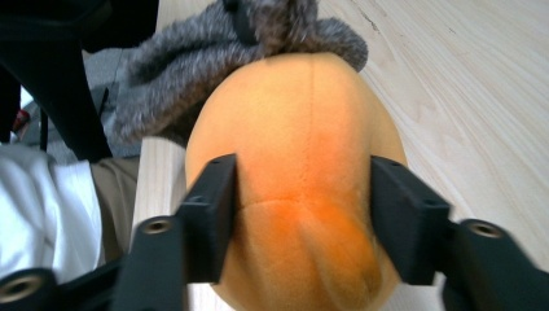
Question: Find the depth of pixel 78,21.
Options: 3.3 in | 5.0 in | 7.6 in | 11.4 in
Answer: 11.4 in

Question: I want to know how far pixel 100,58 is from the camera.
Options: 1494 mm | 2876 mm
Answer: 1494 mm

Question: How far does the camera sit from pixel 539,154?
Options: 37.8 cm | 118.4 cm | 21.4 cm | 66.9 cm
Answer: 21.4 cm

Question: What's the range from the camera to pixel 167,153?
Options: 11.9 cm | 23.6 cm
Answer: 23.6 cm

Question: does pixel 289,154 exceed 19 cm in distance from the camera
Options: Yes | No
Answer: No

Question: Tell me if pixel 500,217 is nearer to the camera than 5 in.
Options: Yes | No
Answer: No

